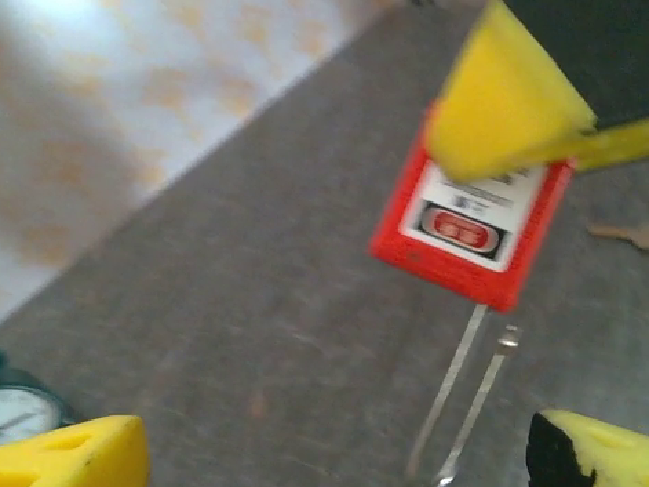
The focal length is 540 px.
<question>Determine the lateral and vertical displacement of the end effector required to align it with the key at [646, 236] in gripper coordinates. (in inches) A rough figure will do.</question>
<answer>Right by 8 inches, then down by 3 inches.</answer>
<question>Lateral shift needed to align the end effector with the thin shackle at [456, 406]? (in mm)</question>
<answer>Right by 78 millimetres.</answer>
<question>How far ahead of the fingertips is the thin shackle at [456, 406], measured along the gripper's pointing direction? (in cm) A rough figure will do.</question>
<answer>19 centimetres.</answer>
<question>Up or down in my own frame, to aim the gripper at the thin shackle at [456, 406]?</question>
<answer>Down.</answer>
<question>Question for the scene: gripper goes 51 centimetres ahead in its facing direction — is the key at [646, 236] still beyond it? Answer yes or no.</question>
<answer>No.</answer>
